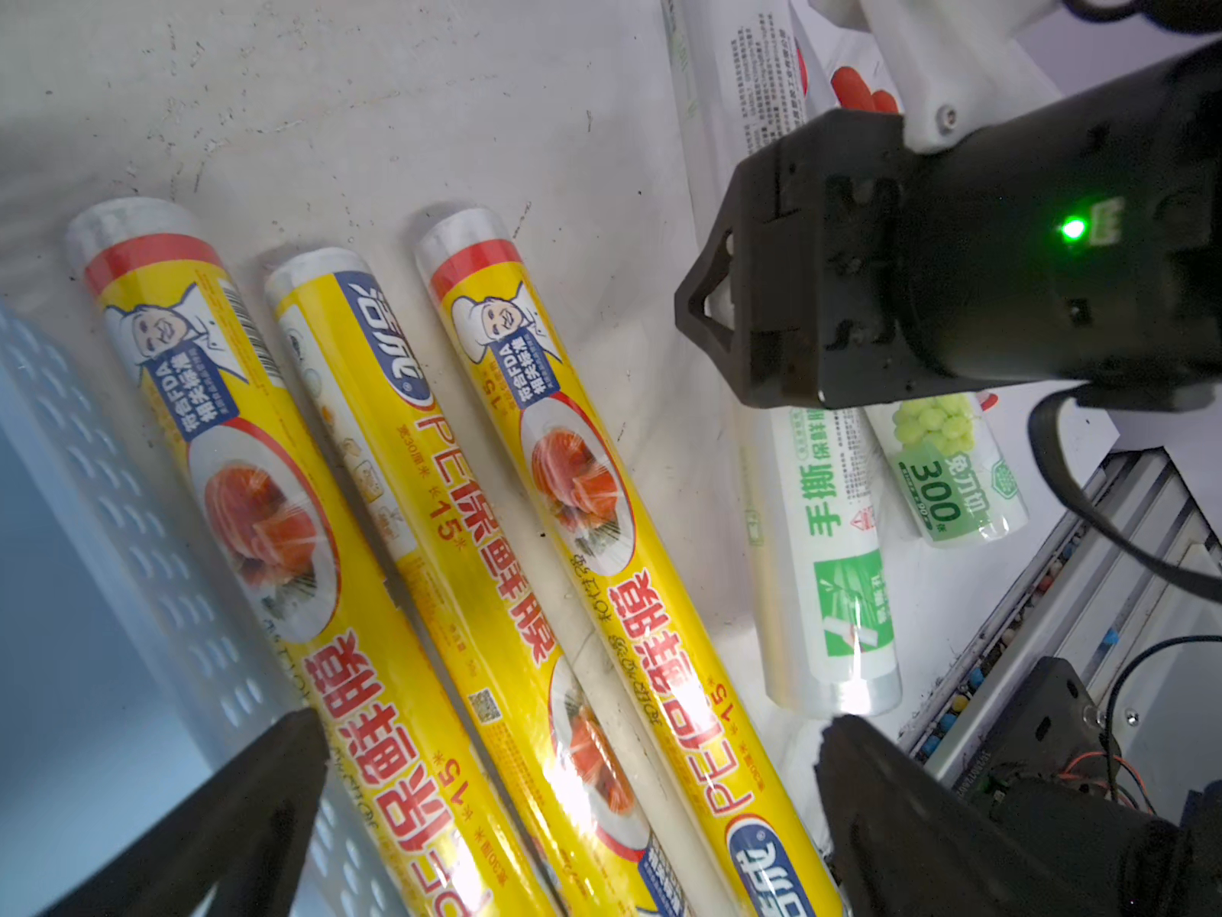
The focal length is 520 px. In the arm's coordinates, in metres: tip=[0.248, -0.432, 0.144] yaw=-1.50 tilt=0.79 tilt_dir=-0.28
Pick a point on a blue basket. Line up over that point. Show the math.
Blue basket: at (13, 523)
Where the gripper would land: (498, 678)
Error right in the picture: about -0.157 m
Error up in the picture: about 0.047 m
Picture right, in the arm's axes = (cos(yaw), sin(yaw)) = (cos(-1.50), sin(-1.50)) = (0.071, -0.997)
Picture up, in the arm's axes = (-sin(yaw), cos(yaw)) = (0.997, 0.071)
Move = error right * picture right + error up * picture up = -0.157 * (0.071, -0.997) + 0.047 * (0.997, 0.071) = (0.036, 0.160) m
New position = tip + move = (0.248, -0.432) + (0.036, 0.160) = (0.284, -0.272) m
Distance to move = sqrt(0.036^2 + 0.160^2) = 0.164 m
Lined up before moving (within 0.02 m)? 0.164 >= 0.02, so no
